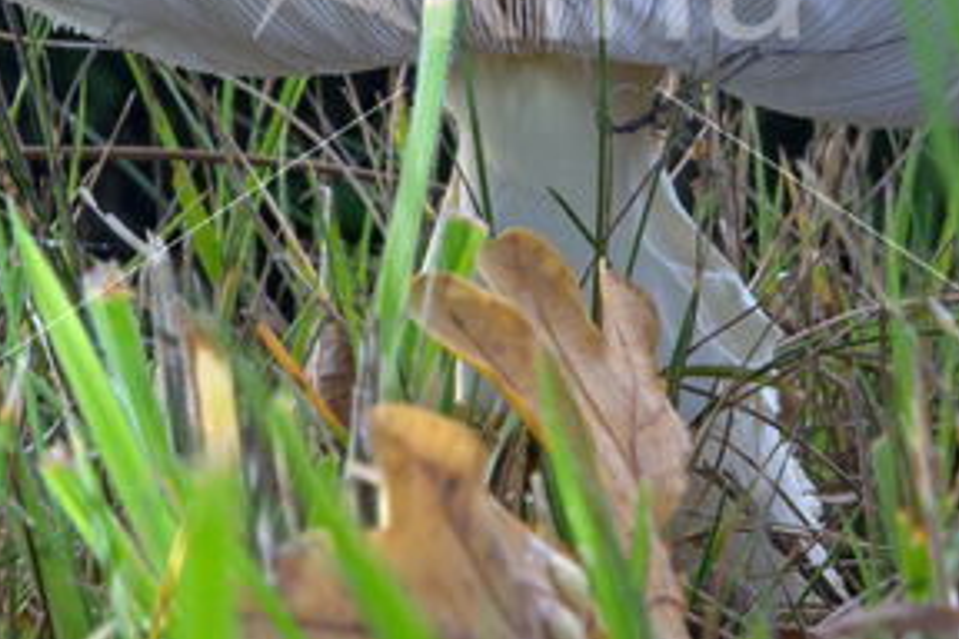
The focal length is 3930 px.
Tell me how far into the scene the mushroom stem near (634, 227) sits, measured from the camera. Report lengths in cm. A rough figure will do.

41

How much is the distance from the mushroom stem near (634, 227) to the fallen leaf near (577, 354)? Report lengths in cm. A rough figure will do.

7

